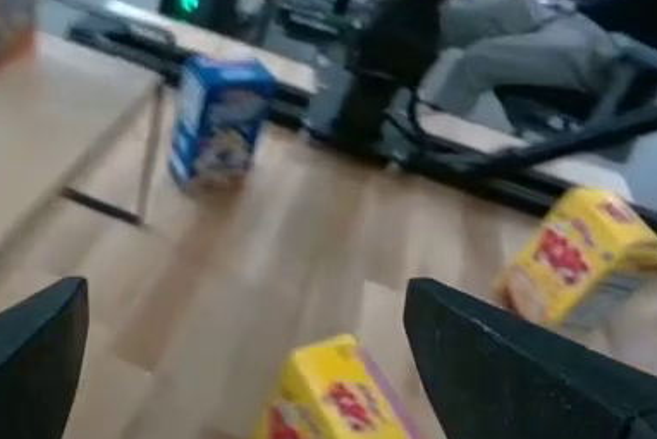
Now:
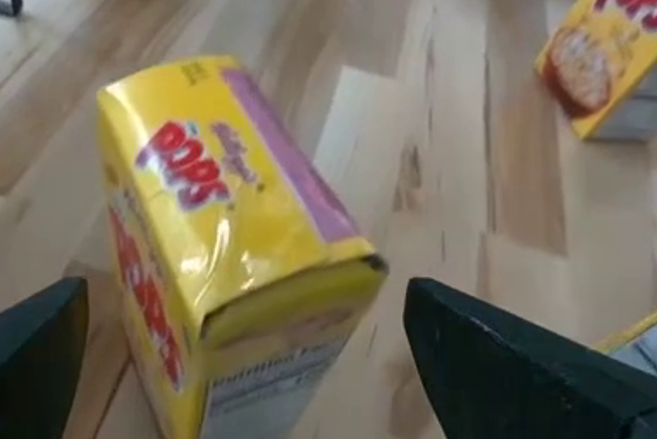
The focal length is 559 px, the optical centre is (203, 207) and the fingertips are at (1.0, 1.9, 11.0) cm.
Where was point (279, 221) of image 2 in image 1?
out of view
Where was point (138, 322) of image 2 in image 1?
out of view
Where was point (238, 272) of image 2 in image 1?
out of view
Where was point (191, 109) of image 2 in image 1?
[346, 374]
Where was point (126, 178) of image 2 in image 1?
[307, 403]
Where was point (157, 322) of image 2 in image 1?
out of view
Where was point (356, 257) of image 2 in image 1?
out of view
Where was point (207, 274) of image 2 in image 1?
out of view
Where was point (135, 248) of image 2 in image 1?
[295, 436]
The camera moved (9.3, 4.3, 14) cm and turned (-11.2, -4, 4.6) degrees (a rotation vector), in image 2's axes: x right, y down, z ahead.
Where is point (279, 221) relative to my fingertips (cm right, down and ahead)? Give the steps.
In image 1: out of view, so can't triangulate
Depth by eye ≈ 11.1 cm
Right of the camera = (x − centre x) × depth ÷ focal length = (279 − 203) × 11.1 ÷ 559 = 1.5 cm
Down from the camera = (y − centre y) × depth ÷ focal length = (221 − 207) × 11.1 ÷ 559 = 0.3 cm
From the fingertips = (right, down, depth) − fingertips = (1.5, 0.3, 11.1) − (1.0, 1.9, 11.0) = (0.5, -1.6, 0.1) cm
Between the fingers? maybe
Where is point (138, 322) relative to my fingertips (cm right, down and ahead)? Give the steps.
In image 1: out of view, so can't triangulate
Depth by eye ≈ 17.3 cm
Right of the camera = (x − centre x) × depth ÷ focal length = (138 − 203) × 17.3 ÷ 559 = -2.0 cm
Down from the camera = (y − centre y) × depth ÷ focal length = (322 − 207) × 17.3 ÷ 559 = 3.6 cm
From the fingertips = (right, down, depth) − fingertips = (-2.0, 3.6, 17.3) − (1.0, 1.9, 11.0) = (-3.0, 1.7, 6.3) cm
Between the fingers? no
